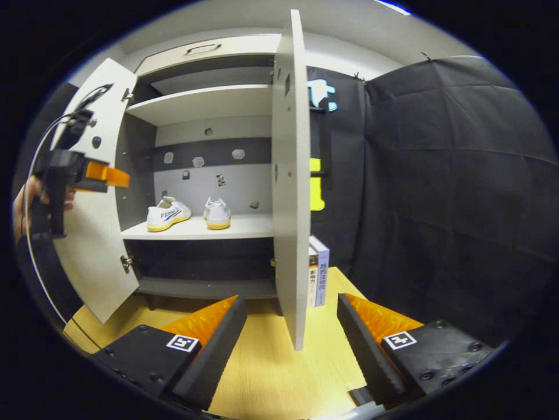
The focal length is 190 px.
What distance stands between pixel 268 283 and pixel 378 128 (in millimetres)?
1040

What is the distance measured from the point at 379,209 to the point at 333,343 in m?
0.803

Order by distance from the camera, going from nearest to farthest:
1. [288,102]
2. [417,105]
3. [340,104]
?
[288,102] → [417,105] → [340,104]

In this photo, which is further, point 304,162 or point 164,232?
point 164,232

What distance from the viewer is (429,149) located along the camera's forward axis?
0.570m

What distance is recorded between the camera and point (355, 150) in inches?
37.81

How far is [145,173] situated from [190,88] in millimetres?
385

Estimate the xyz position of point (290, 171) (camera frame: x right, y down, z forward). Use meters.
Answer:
(0.012, -0.050, 0.211)

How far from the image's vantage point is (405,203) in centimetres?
74.2

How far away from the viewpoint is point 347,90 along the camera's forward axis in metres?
0.901

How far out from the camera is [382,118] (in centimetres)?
81.4

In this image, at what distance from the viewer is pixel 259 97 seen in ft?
1.537

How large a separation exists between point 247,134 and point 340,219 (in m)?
0.702

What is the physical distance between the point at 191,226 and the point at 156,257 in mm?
330

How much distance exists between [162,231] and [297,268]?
0.417m

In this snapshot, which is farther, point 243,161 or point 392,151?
point 392,151

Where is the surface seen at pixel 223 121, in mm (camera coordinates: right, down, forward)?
(-225, -393, 631)

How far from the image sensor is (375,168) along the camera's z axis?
920mm

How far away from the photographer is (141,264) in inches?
19.19

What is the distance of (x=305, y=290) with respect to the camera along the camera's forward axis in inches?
7.90

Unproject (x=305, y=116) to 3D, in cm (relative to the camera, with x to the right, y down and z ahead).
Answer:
(2.7, -11.3, 17.4)

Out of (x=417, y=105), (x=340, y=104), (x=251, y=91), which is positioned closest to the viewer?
(x=251, y=91)

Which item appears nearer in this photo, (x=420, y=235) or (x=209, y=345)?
(x=209, y=345)
